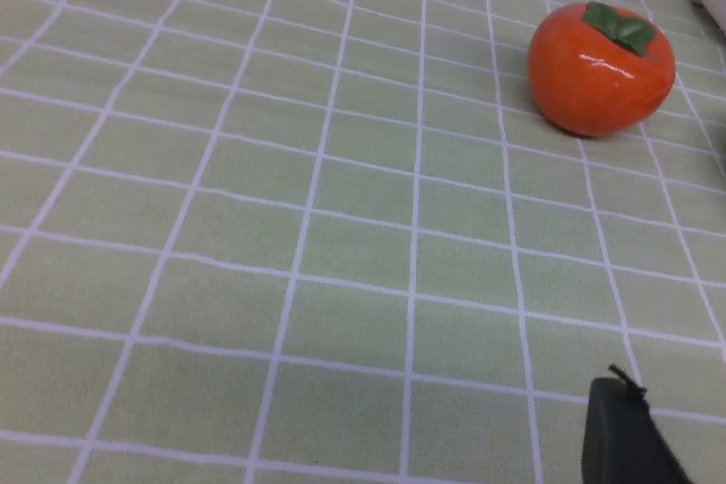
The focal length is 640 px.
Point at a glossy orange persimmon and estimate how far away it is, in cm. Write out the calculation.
Pixel: (600, 71)
Edge pixels: (528, 52), (670, 92)
Size in pixels = √((670 - 528)² + (92 - 52)²) = 148 px
Real size ≈ 8.1 cm
Depth = focal length × real size / size in pixels = 640 × 8.1 / 148 = 35.0 cm
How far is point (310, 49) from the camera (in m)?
0.357
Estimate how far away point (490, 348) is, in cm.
24.3
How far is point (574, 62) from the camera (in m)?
0.332
